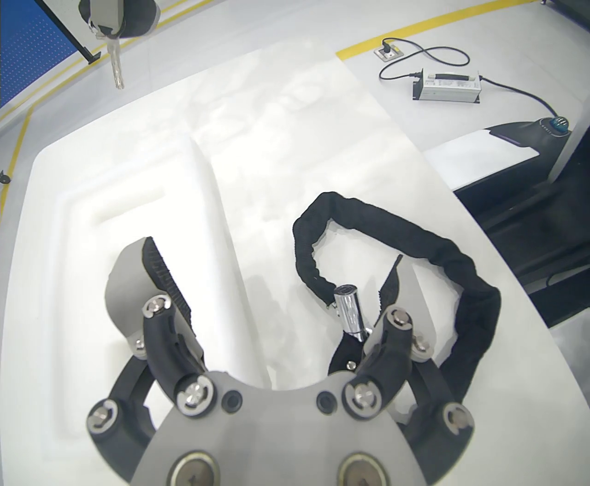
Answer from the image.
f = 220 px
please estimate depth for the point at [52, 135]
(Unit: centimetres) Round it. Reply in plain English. Estimated at 165 centimeters.
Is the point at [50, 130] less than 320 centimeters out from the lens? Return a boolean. true
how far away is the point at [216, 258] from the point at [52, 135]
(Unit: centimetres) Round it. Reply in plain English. approx 249 centimeters
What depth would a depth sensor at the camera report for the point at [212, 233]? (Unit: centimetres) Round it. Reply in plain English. It's about 23 centimeters away.
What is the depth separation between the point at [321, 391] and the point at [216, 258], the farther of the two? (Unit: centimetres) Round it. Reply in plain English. 15 centimeters behind.
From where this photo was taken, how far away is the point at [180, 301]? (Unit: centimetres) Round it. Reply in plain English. I'd estimate 10 centimeters.
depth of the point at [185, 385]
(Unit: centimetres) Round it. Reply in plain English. Estimated at 7 centimeters.
